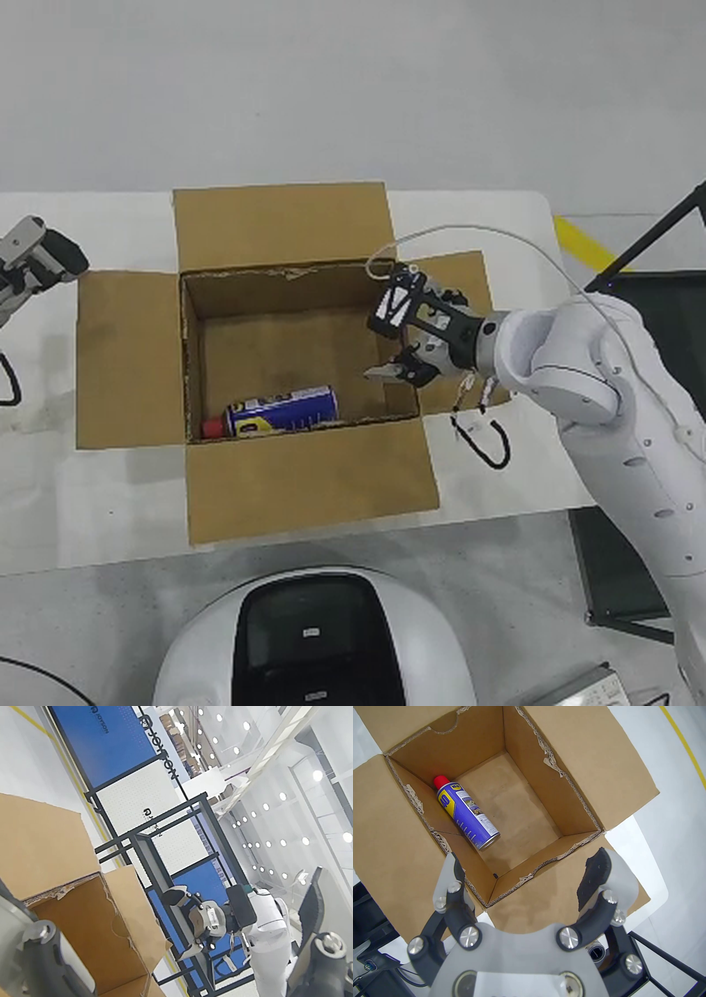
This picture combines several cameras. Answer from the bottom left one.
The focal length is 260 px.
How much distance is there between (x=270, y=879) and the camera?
6.785m

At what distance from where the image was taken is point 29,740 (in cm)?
257.2

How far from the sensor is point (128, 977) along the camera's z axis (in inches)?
19.76

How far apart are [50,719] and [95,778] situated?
994 mm

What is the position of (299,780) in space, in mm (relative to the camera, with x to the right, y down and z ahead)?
(2737, -1596, 5676)

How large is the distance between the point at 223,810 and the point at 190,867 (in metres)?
3.913

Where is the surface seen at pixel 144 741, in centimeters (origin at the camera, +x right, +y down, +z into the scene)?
(-39.3, -135.0, 323.8)

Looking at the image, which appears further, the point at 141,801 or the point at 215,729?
the point at 215,729

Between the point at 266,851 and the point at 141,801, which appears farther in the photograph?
the point at 266,851

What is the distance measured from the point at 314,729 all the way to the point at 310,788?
3.935ft

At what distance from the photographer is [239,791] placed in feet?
21.588

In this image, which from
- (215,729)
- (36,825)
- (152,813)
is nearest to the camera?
(36,825)

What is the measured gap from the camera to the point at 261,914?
20.84 inches

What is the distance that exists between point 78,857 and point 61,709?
367.2cm

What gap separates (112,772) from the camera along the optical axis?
10.803ft

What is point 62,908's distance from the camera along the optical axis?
50.3cm

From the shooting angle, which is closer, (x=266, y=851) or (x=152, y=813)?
(x=152, y=813)

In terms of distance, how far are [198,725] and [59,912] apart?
674.9 centimetres

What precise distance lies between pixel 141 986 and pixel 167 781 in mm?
2954

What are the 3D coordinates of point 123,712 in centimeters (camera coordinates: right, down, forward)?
(-65.8, -171.6, 326.0)

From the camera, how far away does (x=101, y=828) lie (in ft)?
10.636

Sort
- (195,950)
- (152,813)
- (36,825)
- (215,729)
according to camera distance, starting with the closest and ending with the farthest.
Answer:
(36,825)
(195,950)
(152,813)
(215,729)

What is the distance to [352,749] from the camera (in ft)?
14.995
